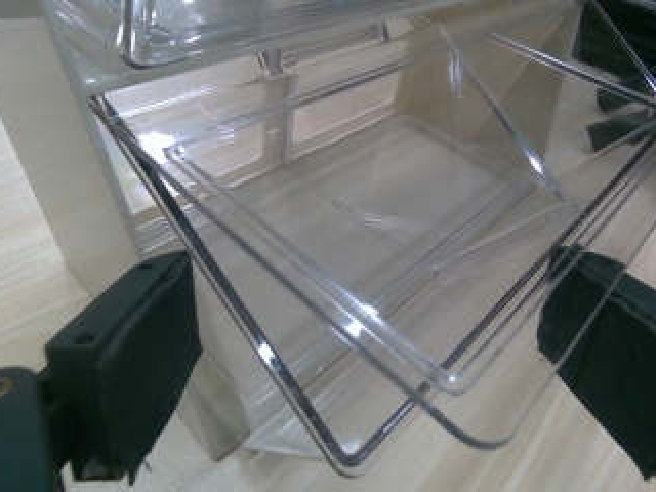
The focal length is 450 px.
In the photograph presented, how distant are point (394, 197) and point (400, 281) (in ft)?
0.22

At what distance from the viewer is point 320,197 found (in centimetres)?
26.8

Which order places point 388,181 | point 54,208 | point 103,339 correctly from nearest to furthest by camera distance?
point 103,339
point 54,208
point 388,181

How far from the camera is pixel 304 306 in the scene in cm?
20.5

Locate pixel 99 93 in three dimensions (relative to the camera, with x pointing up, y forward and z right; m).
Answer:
(0.030, 0.088, -0.045)

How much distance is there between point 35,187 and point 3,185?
3.93 inches

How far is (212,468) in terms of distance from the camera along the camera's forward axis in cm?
15.7

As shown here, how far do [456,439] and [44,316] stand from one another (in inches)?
7.10

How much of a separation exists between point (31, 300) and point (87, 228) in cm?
9.7

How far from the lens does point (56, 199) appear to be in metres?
0.15

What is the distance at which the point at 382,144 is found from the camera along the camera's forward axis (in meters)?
0.32

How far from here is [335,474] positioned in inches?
6.35

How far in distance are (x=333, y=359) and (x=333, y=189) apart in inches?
4.60

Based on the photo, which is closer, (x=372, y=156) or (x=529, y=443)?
(x=529, y=443)

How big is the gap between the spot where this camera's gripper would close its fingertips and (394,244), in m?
0.14

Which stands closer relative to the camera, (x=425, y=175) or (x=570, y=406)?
(x=570, y=406)

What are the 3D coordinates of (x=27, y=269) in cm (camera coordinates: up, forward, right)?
(-1.1, 20.7, -14.1)

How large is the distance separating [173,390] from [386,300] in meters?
0.15

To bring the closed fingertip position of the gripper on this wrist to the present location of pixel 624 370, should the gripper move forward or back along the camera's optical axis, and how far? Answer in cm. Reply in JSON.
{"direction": "back", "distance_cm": 4.1}

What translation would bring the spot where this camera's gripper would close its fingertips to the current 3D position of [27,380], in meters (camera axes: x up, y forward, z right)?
(-0.011, -0.053, -0.050)

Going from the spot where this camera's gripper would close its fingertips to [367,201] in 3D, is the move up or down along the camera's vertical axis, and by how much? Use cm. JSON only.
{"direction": "up", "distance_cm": 3.4}

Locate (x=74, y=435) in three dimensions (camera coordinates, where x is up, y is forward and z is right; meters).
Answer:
(-0.028, 0.064, -0.037)

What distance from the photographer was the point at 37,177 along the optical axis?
0.16 meters

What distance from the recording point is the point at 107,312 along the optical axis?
71 mm

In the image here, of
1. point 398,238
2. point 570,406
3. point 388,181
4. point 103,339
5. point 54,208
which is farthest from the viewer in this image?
point 388,181

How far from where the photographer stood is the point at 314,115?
0.33m

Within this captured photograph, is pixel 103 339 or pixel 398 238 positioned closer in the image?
pixel 103 339
